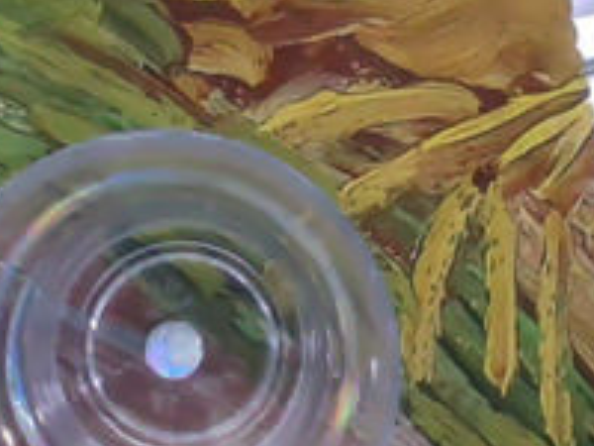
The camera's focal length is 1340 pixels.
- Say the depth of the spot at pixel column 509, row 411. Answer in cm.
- approx. 38 cm
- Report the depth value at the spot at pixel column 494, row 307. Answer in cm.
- approx. 38 cm
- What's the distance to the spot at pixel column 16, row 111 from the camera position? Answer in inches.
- approx. 15 in
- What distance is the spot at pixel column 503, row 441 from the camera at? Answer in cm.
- approx. 38 cm
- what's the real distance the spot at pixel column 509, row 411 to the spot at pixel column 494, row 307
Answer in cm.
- approx. 3 cm
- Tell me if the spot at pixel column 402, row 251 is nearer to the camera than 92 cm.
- yes
